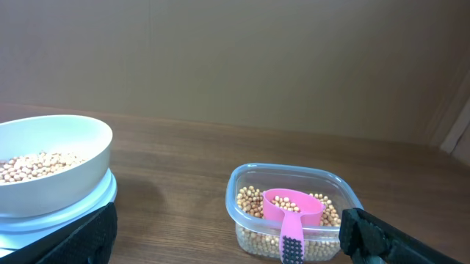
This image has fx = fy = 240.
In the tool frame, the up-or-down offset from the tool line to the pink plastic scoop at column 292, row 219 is 116 millimeters down.
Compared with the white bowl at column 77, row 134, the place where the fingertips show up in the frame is lower.
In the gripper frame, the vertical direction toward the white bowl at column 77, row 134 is down.
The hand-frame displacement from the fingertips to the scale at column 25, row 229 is 227 millimeters left, 134 millimeters down and 117 millimeters forward.
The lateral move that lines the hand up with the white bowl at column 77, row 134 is 239 millimeters left.
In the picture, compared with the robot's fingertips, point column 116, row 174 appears higher.
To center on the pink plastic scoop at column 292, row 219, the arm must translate right.
